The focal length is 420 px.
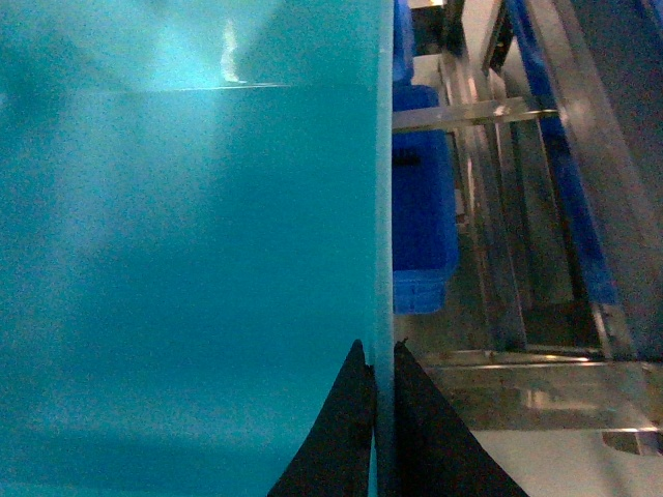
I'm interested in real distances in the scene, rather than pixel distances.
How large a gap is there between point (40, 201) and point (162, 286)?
0.282 ft

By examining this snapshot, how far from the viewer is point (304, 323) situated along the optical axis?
183 millimetres

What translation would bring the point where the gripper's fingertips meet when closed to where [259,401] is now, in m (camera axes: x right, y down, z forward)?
(-0.044, 0.039, 0.075)

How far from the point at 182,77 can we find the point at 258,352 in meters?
0.150

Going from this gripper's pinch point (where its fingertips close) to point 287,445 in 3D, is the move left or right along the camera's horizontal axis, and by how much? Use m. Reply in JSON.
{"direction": "left", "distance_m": 0.031}

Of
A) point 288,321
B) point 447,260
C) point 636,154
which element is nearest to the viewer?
point 288,321

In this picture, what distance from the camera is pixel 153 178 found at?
0.699 feet

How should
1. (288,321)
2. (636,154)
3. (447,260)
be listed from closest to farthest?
(288,321)
(636,154)
(447,260)

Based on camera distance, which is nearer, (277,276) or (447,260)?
(277,276)

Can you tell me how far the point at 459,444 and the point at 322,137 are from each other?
0.551 feet

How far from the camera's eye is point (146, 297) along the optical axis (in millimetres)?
197

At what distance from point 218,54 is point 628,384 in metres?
0.269

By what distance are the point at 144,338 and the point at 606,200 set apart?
0.299m

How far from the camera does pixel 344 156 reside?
0.203 metres

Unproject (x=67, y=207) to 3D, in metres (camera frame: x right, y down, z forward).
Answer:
(-0.142, -0.025, 0.214)

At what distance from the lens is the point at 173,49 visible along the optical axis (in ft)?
0.672

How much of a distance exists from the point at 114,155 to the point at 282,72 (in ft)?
0.325

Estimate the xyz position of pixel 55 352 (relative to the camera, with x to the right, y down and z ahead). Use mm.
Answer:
(-135, 46, 195)

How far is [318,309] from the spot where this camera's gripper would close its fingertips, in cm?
8.5

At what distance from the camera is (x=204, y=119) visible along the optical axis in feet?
0.719

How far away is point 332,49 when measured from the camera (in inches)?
7.76

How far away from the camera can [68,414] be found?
0.186 meters

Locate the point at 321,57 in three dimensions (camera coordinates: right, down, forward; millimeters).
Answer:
(-10, -96, 202)

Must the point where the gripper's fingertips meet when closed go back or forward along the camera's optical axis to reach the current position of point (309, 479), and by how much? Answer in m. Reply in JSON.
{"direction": "back", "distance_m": 0.039}

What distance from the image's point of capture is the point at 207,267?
197 millimetres

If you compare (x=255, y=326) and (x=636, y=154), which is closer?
(x=255, y=326)

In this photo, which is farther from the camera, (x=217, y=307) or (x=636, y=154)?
(x=636, y=154)
